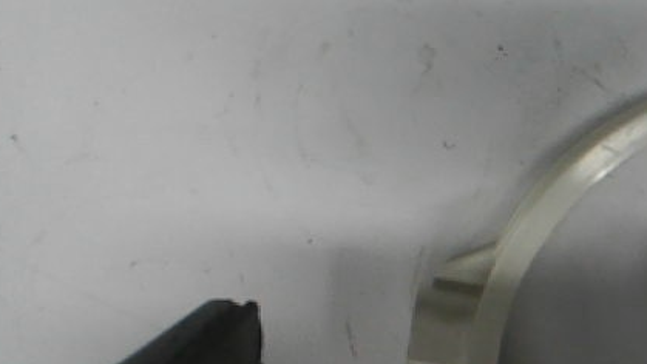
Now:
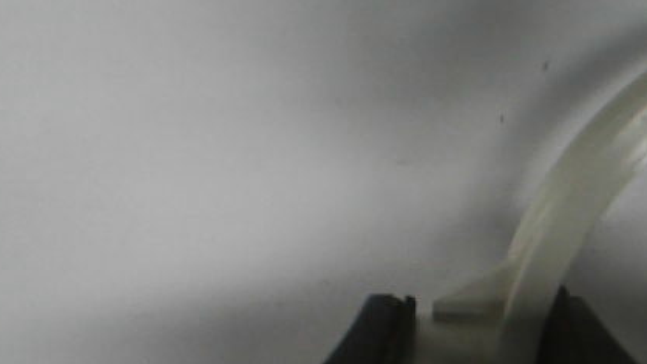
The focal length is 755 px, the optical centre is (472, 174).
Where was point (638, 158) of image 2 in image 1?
moved
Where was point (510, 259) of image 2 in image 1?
moved
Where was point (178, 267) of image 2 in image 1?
out of view
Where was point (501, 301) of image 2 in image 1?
moved
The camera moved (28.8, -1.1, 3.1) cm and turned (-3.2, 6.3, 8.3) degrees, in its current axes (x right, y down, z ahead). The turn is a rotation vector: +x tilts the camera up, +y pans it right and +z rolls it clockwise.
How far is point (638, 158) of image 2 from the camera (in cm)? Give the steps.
In image 1: it moved, so can't triangulate
Estimated depth ≈ 10.9 cm
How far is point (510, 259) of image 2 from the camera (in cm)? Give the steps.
In image 1: it moved, so can't triangulate
Estimated depth ≈ 12.9 cm
